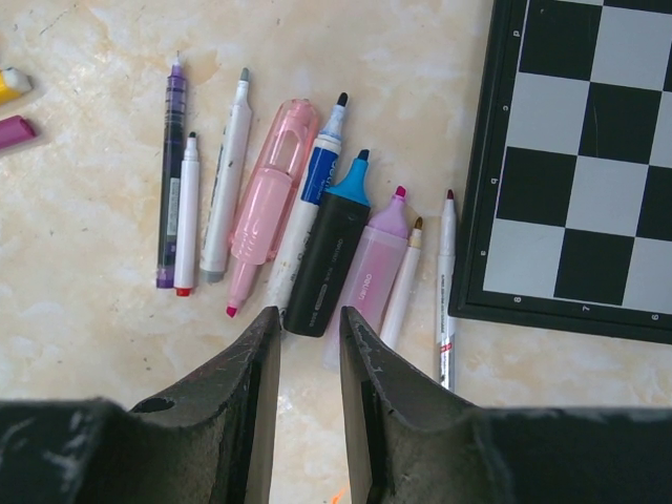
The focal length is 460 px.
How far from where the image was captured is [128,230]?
0.242 m

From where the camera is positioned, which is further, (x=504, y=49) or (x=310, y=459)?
(x=310, y=459)

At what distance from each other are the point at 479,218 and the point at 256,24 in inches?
6.01

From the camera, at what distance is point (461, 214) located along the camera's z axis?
0.245 m

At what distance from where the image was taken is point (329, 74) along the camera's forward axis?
239mm

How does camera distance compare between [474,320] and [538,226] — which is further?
[474,320]

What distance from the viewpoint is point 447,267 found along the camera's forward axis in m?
0.240

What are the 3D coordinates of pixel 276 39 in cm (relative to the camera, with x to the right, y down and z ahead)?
(-3.1, -11.2, 23.7)

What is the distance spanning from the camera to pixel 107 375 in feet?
0.812

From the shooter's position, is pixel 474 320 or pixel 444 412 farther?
pixel 474 320

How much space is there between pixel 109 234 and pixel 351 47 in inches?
6.43

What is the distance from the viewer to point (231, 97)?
0.783ft

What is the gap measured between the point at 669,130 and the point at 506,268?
0.104 meters

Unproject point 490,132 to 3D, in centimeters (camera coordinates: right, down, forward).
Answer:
(7.5, -5.8, 22.3)

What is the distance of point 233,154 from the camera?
9.11 inches

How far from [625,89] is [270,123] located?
6.96 inches

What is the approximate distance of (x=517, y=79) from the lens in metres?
0.222
